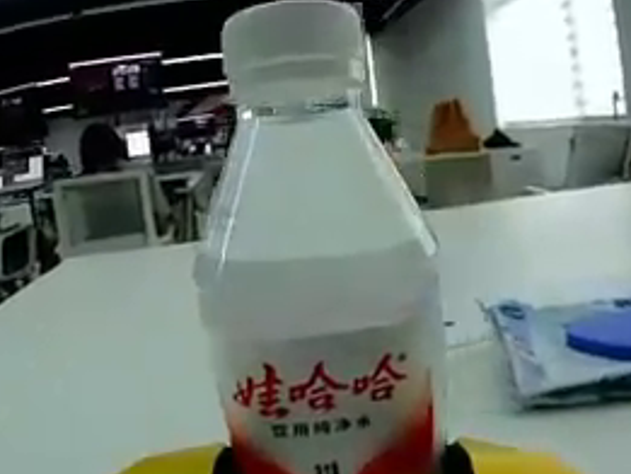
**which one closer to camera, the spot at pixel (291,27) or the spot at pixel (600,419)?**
the spot at pixel (291,27)

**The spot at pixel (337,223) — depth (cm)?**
about 9.3 centimeters

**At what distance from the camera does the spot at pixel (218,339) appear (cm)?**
about 9.5 centimeters

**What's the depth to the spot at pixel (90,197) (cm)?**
about 236.9 centimeters

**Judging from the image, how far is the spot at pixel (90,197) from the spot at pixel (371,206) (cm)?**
about 254.5 centimeters

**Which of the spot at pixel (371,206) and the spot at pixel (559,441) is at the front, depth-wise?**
the spot at pixel (371,206)

